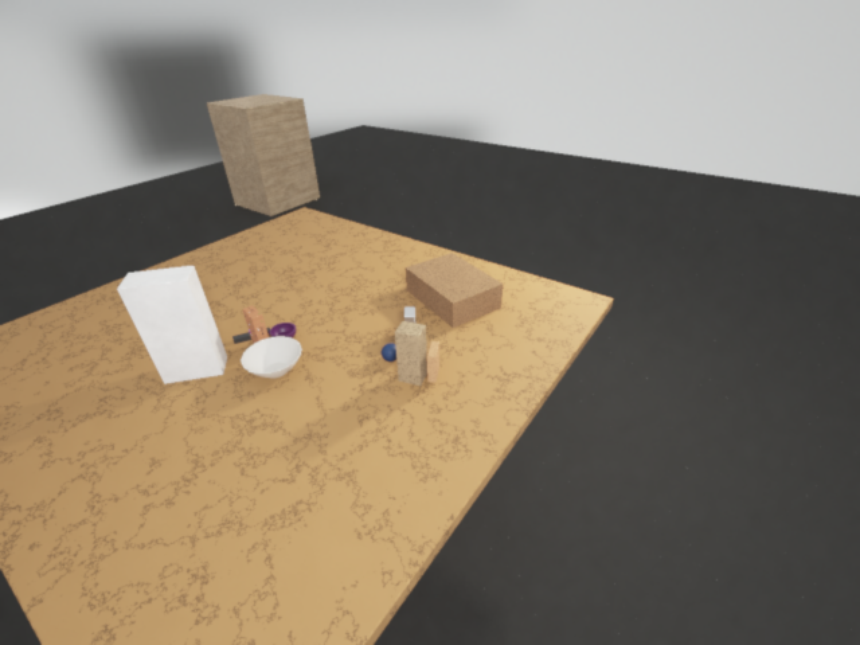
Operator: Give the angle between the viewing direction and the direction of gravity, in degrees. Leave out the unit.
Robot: 55
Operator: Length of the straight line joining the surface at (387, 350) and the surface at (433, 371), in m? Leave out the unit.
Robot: 0.113
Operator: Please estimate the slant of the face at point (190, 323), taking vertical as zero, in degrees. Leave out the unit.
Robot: 0
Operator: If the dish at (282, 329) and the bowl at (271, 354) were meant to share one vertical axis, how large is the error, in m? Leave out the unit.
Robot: 0.119
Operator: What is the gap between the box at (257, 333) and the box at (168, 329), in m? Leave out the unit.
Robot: 0.060
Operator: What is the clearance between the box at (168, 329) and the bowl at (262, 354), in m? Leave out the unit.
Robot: 0.050
